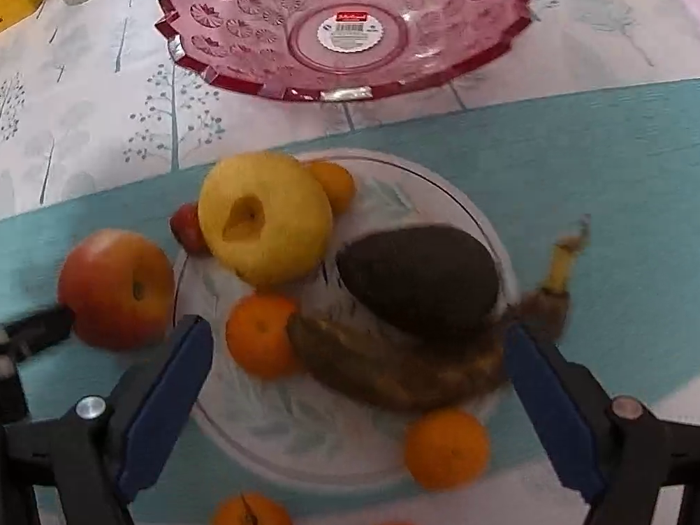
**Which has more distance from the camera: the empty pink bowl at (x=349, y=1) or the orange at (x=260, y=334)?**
The empty pink bowl is deeper.

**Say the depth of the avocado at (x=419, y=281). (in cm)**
It's about 19.2cm away.

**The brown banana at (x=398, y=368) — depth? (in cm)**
That's 18.0cm.

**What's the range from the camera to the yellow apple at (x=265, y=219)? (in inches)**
Estimated at 7.7in.

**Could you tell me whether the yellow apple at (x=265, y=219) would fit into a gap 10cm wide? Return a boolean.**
true

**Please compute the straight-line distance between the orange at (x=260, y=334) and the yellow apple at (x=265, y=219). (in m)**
roughly 0.055m

